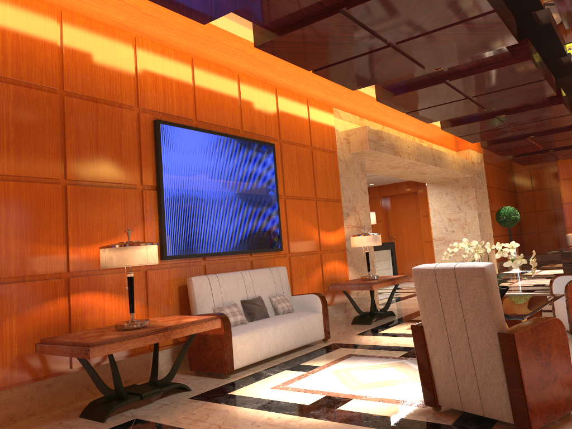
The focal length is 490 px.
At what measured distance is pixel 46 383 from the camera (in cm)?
398

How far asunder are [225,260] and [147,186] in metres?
1.33

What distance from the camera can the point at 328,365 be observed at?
188 inches

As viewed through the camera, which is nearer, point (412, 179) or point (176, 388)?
point (176, 388)

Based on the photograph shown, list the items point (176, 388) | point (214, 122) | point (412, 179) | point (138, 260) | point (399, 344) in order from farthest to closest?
point (412, 179)
point (214, 122)
point (399, 344)
point (176, 388)
point (138, 260)

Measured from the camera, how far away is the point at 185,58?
5652 millimetres

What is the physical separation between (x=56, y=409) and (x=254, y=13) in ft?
12.6

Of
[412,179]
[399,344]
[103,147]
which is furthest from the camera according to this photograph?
[412,179]

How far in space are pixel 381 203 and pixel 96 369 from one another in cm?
1309

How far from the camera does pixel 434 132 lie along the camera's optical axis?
12411 millimetres

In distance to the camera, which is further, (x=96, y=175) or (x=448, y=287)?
(x=96, y=175)

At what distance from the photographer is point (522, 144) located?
40.2 ft

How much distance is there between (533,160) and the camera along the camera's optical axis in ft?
49.6

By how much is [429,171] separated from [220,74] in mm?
7085

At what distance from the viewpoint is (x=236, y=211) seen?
19.5 ft

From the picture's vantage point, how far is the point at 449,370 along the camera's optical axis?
3085 millimetres

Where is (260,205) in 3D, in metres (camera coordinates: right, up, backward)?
(-0.33, -0.14, -6.31)

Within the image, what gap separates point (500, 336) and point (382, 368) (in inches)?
74.3

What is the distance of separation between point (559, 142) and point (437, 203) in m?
3.41

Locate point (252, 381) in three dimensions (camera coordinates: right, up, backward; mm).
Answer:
(-295, -1657, -4396)

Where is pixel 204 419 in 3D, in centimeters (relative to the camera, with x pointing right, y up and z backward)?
(-57, -157, -345)

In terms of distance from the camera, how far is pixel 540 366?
9.18 feet

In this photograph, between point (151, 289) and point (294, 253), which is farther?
point (294, 253)
